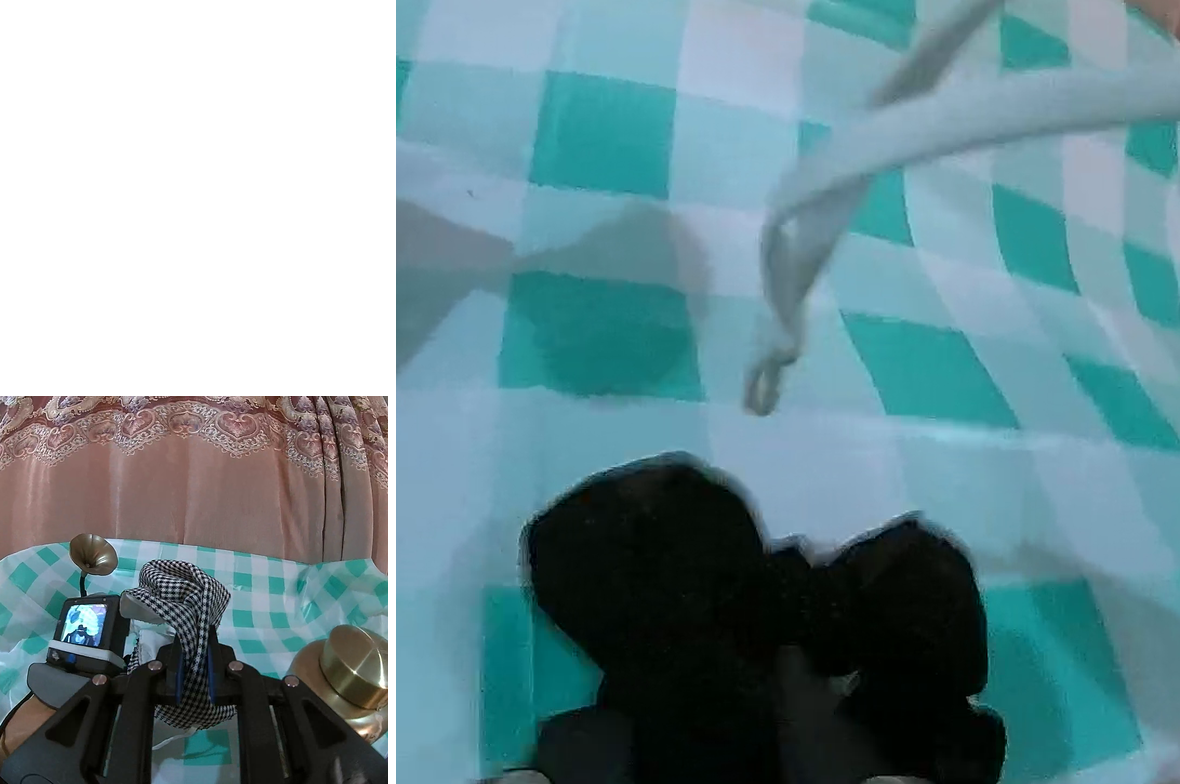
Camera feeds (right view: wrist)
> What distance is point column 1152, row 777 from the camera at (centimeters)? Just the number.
14.1
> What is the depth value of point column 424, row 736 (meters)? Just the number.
0.095
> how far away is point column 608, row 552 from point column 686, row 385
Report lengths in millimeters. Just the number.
77
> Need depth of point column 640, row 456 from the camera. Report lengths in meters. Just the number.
0.159
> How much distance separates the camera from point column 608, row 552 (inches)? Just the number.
4.4
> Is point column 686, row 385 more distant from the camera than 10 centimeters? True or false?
true
